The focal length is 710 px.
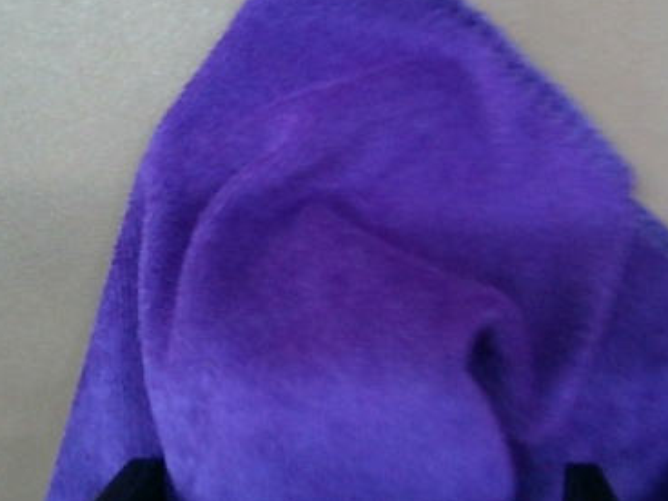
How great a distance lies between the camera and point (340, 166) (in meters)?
0.15

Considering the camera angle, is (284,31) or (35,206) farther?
(35,206)

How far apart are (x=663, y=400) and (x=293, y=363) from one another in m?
0.09

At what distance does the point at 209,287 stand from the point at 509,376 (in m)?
0.06

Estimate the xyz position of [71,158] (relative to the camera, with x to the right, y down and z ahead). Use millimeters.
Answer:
(-59, -21, 167)

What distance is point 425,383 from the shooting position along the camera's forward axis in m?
0.13

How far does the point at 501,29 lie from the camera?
0.15 metres

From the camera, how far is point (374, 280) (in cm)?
13.8

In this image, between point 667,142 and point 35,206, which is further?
point 35,206

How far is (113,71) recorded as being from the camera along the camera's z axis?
0.16 m

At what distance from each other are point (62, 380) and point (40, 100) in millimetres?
65

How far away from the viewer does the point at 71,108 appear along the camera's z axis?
0.17 metres

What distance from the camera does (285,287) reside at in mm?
138

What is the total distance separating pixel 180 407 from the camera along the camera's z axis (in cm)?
14.0

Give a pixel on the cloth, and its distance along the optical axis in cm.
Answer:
(378,313), 13.5 cm

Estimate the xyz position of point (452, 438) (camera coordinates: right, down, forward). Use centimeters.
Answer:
(2.2, 3.5, 13.0)

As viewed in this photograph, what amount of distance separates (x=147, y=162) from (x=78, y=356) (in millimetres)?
51
